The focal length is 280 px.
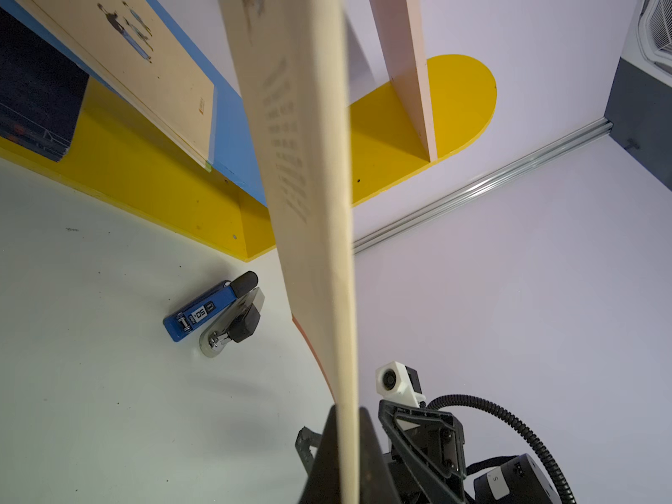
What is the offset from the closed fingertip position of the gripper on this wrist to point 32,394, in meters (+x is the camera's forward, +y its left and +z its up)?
(0.148, 0.257, -0.059)

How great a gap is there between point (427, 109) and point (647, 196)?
70.6 cm

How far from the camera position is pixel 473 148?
76.2 centimetres

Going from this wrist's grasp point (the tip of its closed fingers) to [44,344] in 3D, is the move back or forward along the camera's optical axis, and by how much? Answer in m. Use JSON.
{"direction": "forward", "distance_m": 0.167}

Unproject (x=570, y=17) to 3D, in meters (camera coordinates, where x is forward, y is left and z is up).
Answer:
(0.555, -0.472, 0.441)

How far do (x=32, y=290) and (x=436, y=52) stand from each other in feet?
2.30

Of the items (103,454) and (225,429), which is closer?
(103,454)

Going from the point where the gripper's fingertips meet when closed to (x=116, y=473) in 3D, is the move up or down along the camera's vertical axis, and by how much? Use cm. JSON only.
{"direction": "down", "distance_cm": 14.4}

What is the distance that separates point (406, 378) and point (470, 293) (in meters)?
0.53

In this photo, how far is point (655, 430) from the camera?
51.8cm

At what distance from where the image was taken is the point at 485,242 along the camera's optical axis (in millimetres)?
793

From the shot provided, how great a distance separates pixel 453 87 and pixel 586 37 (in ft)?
1.27

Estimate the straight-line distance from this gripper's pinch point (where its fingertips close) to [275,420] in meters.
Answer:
0.47

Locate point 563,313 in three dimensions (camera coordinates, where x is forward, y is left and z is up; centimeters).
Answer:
(65.3, -54.8, -14.0)

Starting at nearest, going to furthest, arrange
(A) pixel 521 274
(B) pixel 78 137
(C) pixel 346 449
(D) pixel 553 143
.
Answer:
1. (C) pixel 346 449
2. (B) pixel 78 137
3. (A) pixel 521 274
4. (D) pixel 553 143

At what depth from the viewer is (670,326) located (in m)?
0.56

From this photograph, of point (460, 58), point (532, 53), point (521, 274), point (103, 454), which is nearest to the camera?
point (103, 454)

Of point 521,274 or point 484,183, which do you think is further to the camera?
point 484,183

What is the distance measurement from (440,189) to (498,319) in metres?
0.39

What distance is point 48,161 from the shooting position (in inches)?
12.44

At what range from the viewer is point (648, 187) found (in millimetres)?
673

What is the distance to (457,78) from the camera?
0.48 m

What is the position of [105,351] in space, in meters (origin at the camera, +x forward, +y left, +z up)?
(0.303, 0.241, -0.098)

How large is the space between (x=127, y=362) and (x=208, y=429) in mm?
134

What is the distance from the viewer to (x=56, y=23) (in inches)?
9.12

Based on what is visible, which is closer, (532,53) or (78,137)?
(78,137)

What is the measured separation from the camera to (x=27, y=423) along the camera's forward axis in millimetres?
233
